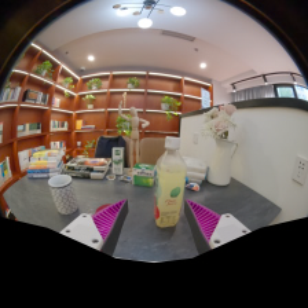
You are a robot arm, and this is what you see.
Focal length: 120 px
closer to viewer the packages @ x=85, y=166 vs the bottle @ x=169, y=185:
the bottle
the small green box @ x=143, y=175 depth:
48 cm
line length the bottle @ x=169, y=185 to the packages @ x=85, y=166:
47 cm
